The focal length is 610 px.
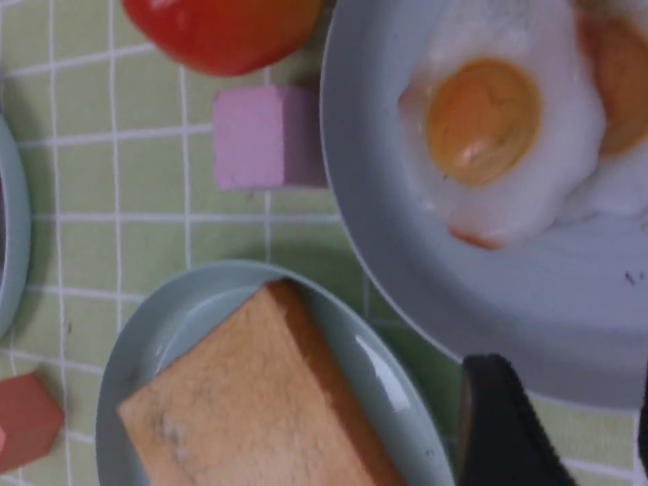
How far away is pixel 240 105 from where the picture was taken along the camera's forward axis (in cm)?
22.7

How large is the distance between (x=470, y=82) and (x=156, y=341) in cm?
18.5

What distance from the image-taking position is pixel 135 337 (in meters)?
0.289

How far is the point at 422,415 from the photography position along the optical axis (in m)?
0.213

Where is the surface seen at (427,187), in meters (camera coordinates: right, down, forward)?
(0.036, -0.019, 0.215)

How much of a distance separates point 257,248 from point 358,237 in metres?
0.063

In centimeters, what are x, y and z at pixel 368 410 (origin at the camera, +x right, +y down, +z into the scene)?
(1.7, 6.5, 23.6)

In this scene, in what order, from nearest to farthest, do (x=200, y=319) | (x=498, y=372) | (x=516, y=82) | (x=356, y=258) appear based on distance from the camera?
1. (x=498, y=372)
2. (x=516, y=82)
3. (x=356, y=258)
4. (x=200, y=319)

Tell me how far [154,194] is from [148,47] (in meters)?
0.071

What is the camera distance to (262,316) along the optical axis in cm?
24.1

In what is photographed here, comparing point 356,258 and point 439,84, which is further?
point 356,258

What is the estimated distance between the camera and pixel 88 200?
12.91 inches

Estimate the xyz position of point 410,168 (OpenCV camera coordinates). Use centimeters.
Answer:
(3.1, -2.7, 22.2)

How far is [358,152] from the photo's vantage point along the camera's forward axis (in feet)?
0.751

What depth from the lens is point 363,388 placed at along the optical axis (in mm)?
237

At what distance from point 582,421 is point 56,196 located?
0.286 meters

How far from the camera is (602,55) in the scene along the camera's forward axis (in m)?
0.183

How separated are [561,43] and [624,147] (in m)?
0.036

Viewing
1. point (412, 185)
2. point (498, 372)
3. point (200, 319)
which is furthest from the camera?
point (200, 319)

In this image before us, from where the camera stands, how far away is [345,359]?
24.0 centimetres

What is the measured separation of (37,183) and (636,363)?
0.314 metres

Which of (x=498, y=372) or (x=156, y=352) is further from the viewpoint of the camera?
(x=156, y=352)

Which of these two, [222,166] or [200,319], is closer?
[222,166]
